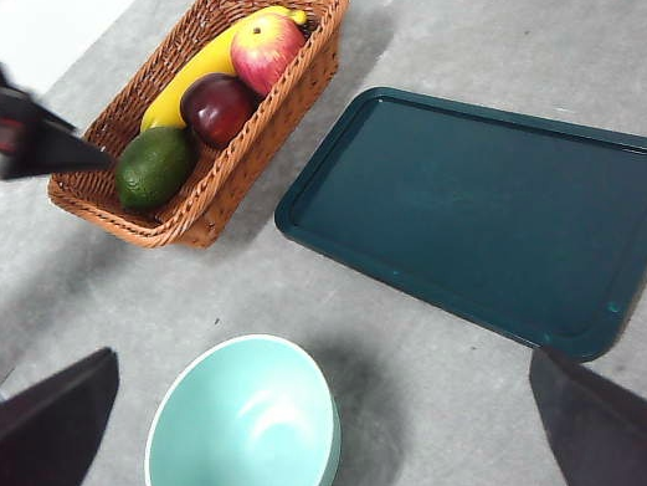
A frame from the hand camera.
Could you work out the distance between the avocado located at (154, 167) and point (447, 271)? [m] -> 0.27
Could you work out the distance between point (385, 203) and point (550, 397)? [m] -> 0.33
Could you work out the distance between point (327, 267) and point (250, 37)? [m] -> 0.22
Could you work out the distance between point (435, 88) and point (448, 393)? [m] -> 0.26
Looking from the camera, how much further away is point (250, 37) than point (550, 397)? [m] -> 0.38
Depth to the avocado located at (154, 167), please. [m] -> 0.49
